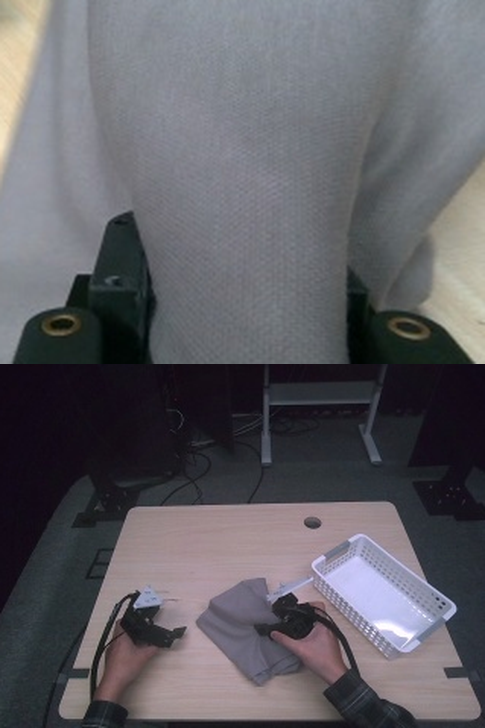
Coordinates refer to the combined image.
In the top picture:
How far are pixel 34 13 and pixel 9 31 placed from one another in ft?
0.045

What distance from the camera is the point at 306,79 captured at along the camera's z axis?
0.081m

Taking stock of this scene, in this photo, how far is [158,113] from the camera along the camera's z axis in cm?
8.6

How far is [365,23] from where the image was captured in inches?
3.36

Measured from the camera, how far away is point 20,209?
0.529 ft

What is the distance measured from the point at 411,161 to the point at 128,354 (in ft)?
0.254

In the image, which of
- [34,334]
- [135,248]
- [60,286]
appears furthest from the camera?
[60,286]

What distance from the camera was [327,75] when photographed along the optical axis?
82mm

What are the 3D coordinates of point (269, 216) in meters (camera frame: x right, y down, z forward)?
(0.004, 0.005, 0.076)

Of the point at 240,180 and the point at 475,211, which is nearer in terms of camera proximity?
the point at 240,180

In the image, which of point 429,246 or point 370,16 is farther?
point 429,246

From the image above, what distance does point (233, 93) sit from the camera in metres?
0.082

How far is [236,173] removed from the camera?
0.258 feet

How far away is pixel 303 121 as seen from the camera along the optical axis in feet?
0.261

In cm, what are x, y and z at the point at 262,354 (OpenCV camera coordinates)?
(0.3, 2.6, 7.2)

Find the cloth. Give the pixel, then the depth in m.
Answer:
(244, 115), 0.081 m

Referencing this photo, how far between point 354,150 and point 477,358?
90 millimetres

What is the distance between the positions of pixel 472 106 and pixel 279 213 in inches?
2.84
